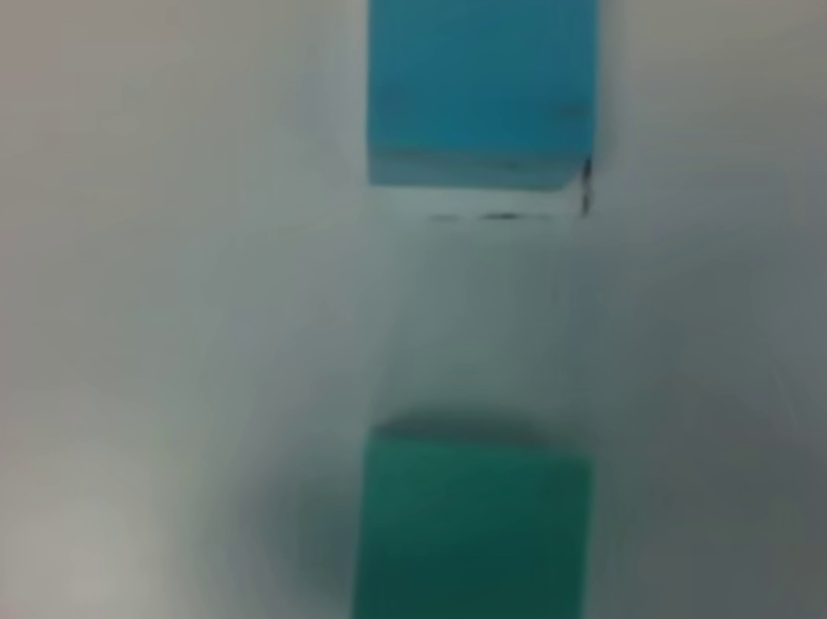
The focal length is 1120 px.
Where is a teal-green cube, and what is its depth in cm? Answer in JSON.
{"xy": [470, 559], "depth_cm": 19.5}
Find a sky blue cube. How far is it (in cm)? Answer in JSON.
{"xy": [483, 65], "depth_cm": 19.6}
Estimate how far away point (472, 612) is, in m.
0.196
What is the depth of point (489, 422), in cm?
23.2
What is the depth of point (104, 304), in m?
0.229
